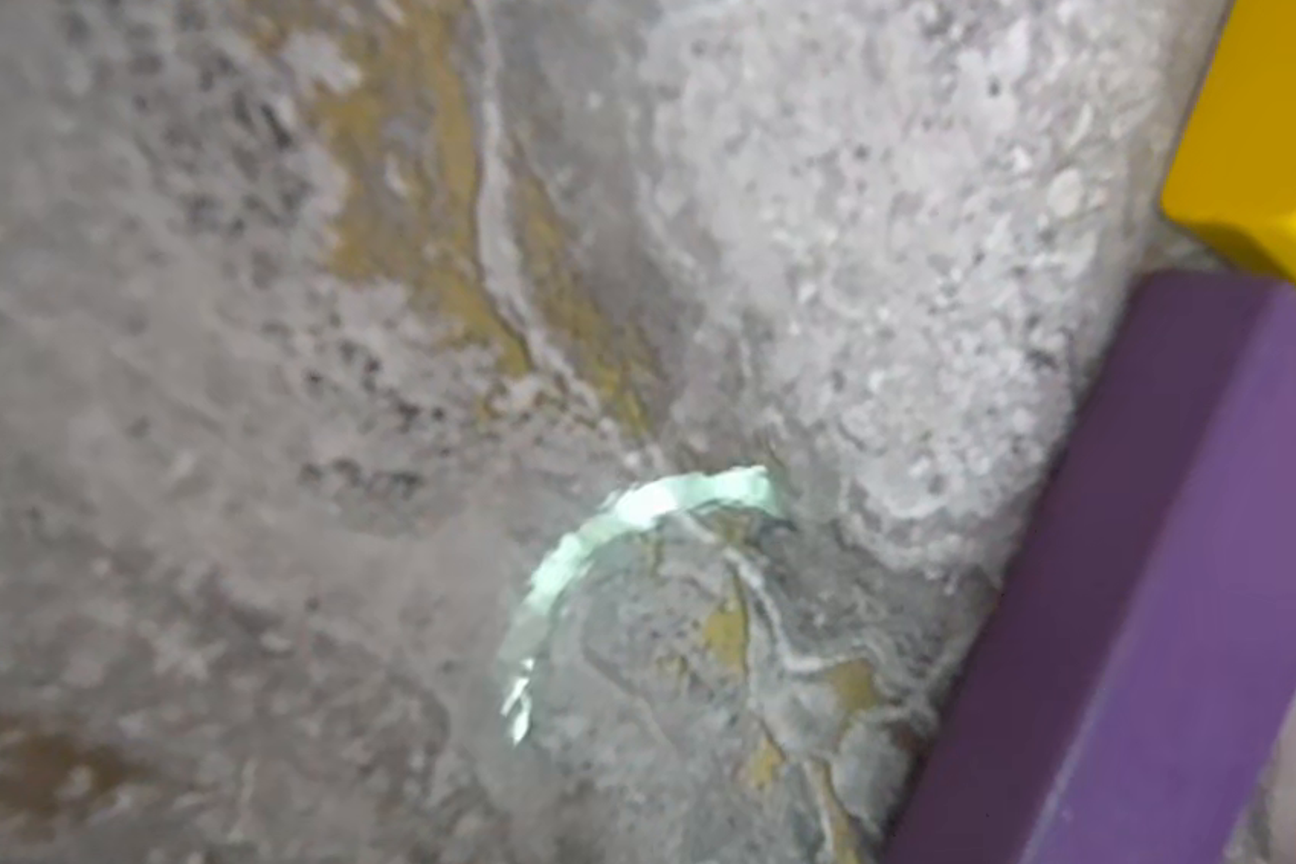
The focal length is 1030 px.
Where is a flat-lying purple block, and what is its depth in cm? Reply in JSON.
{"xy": [1243, 437], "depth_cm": 8.7}
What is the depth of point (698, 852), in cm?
8.9
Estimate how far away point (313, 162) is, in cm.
6.2
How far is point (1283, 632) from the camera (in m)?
0.096
